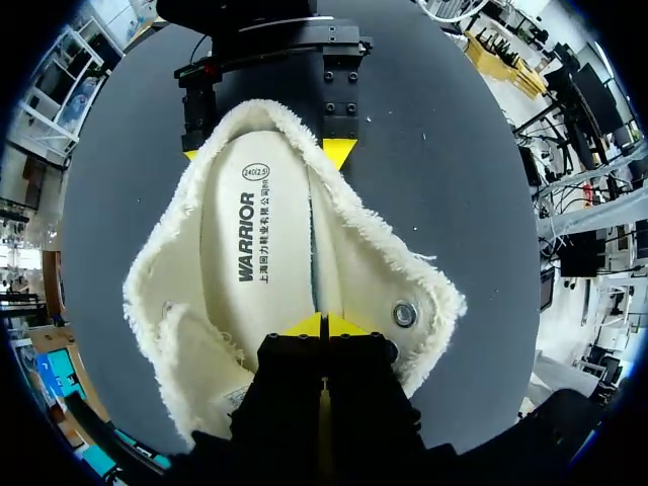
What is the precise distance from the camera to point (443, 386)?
13.4cm

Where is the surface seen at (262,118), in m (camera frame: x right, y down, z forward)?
(-0.040, -0.076, 0.118)

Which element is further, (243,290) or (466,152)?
(466,152)

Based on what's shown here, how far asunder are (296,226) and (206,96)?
0.11 meters

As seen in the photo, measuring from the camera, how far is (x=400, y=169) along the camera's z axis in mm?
150

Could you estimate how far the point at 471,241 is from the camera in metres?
0.15

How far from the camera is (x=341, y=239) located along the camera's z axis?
0.329ft

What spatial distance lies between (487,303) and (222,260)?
0.683ft

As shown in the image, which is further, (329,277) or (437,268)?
(437,268)

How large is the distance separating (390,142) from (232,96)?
5.85 inches

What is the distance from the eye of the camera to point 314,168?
0.357 feet

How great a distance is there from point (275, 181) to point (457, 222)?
0.453 feet

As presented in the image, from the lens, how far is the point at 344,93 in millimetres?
104

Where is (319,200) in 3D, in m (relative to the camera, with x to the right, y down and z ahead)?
(-0.004, -0.020, 0.114)

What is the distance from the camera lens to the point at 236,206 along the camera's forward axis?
121 millimetres

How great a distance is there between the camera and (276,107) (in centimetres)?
10.9

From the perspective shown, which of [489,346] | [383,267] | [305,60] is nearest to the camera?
[383,267]

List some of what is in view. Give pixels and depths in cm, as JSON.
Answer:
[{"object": "insole", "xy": [258, 244], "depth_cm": 11.8}]
